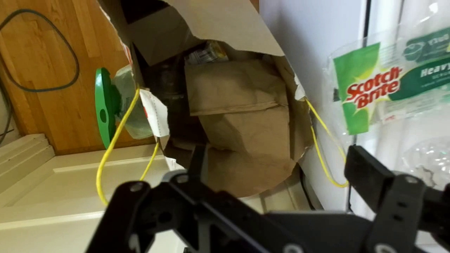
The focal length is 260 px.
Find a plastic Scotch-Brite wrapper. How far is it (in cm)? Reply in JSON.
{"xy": [388, 71], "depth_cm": 20.8}
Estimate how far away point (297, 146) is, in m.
0.474
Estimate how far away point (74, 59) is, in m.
1.138
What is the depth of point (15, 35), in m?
1.104
